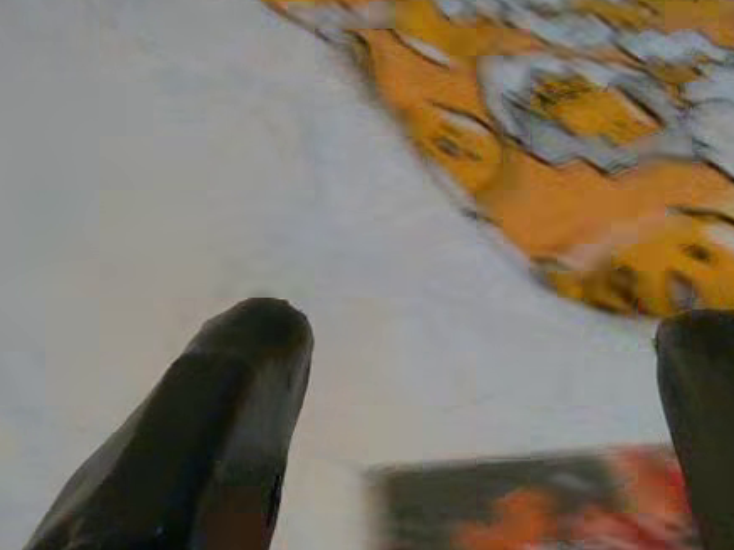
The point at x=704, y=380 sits 8.4 centimeters from the camera.
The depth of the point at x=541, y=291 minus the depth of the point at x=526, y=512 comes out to 10.7 centimeters.
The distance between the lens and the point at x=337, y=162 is 47.7 centimeters.
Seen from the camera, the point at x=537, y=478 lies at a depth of 26.9 centimeters.
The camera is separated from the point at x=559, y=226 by 39.7 centimeters.
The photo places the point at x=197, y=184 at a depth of 45.7 centimeters.
